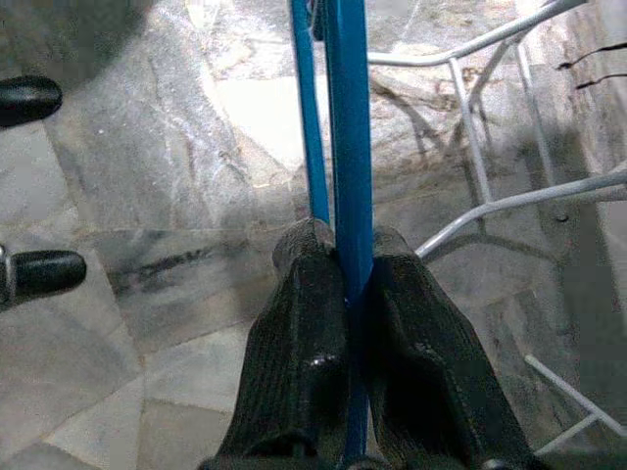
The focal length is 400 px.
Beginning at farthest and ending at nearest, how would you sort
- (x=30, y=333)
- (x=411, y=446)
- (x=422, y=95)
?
(x=422, y=95) > (x=30, y=333) > (x=411, y=446)

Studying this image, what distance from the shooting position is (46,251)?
0.637 meters

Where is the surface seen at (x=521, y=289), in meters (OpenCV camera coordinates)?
(0.528, 0.148, 1.002)

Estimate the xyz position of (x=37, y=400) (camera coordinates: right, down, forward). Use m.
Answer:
(-0.439, 0.272, 0.636)

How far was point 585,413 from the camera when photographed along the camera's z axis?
105.7 centimetres

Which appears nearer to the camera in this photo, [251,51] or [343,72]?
[343,72]

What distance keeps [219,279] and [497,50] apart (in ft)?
2.965

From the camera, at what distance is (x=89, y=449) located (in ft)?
2.170

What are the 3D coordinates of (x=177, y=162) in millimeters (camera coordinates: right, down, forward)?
(-243, -124, 718)

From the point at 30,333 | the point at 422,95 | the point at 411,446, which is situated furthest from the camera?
the point at 422,95

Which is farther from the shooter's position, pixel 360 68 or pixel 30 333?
pixel 30 333

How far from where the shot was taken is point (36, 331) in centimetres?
63.6

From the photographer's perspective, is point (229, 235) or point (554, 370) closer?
point (229, 235)

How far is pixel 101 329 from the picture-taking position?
668 millimetres

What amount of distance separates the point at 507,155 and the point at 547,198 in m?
0.323

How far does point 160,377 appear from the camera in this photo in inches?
27.55

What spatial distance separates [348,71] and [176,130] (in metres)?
0.716

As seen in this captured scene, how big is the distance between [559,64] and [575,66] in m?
0.068

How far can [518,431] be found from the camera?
55 mm

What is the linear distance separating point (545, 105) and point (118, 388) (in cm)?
121.0

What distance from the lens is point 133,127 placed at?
696mm

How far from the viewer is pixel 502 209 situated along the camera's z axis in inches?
31.25

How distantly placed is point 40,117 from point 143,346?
1.365 ft
